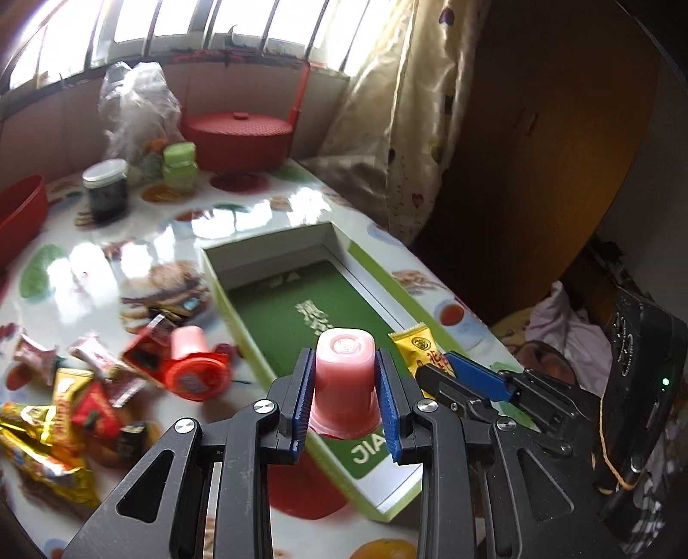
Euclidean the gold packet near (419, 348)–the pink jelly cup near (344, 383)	9.0 cm.
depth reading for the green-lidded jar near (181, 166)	29.5 cm.
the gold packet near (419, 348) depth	17.5 cm.
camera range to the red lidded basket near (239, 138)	35.4 cm.
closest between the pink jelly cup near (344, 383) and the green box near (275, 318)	The pink jelly cup.
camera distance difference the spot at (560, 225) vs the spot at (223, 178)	25.7 cm.
